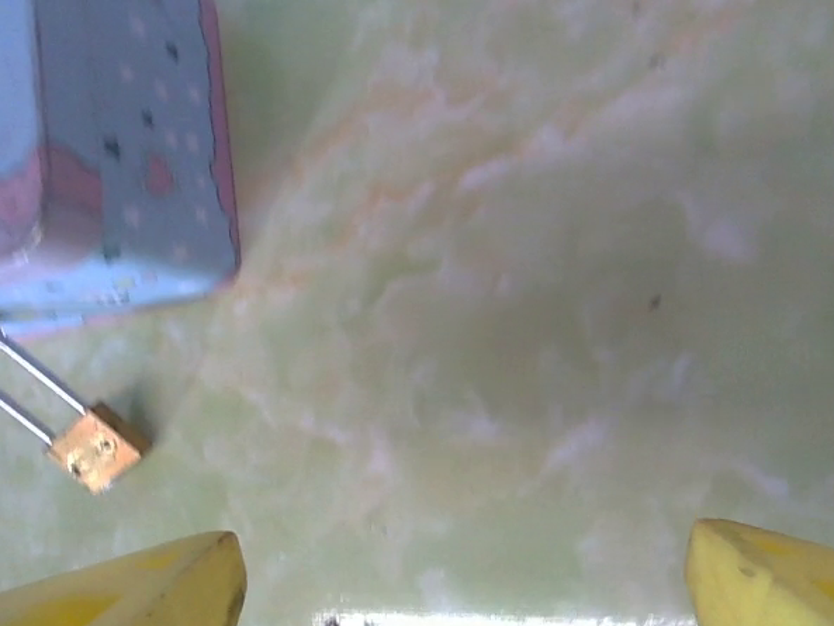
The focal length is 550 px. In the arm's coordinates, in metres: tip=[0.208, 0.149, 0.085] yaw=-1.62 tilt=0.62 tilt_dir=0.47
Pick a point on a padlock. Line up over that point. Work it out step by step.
Padlock: at (96, 446)
Spot straight below the gripper: (548, 481)
Error right in the image: about -0.160 m
Error up in the image: about 0.010 m
Image right, in the arm's axes = (cos(yaw), sin(yaw)) = (cos(-1.62), sin(-1.62)) = (-0.049, -0.999)
Image up, in the arm's axes = (-sin(yaw), cos(yaw)) = (0.999, -0.049)
Move = error right * image right + error up * image up = -0.160 * (-0.049, -0.999) + 0.010 * (0.999, -0.049) = (0.018, 0.159) m
Target = tip + move = (0.208, 0.149) + (0.018, 0.159) = (0.226, 0.308) m
Distance to move = sqrt(0.018^2 + 0.159^2) = 0.160 m
Lined up to begin with (within 0.02 m)? 0.160 >= 0.02, so no
